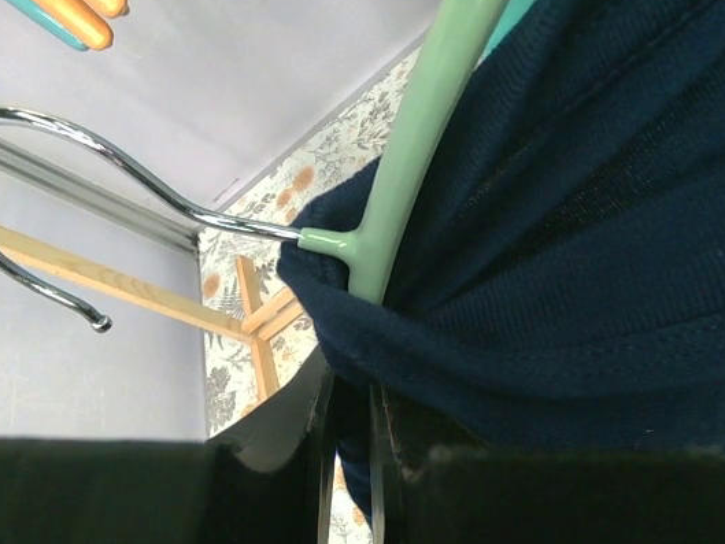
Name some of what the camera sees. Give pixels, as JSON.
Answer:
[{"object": "thin mint-green plastic hanger", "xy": [426, 111]}]

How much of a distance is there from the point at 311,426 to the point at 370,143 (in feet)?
2.100

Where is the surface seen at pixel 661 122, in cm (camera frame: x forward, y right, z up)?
(9.2, 5.2, 2.6)

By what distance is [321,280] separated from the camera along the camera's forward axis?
0.318 ft

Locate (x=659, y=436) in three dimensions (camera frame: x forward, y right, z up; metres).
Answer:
(0.102, 0.058, -0.032)

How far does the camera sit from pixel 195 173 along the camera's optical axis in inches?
32.97

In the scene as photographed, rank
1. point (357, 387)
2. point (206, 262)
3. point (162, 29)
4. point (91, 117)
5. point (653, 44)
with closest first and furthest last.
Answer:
1. point (653, 44)
2. point (357, 387)
3. point (162, 29)
4. point (91, 117)
5. point (206, 262)

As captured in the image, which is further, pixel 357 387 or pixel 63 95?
pixel 63 95

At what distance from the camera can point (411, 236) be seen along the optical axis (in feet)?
0.334

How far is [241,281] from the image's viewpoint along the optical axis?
72.5cm

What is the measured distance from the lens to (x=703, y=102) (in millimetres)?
89

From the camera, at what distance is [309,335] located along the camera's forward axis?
63.5cm

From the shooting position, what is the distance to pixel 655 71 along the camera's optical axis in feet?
0.283

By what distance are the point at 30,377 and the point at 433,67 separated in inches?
26.29

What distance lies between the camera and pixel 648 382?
3.79 inches

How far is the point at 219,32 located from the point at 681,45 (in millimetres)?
684

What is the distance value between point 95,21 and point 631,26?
0.177 metres

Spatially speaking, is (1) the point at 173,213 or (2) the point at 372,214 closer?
(2) the point at 372,214
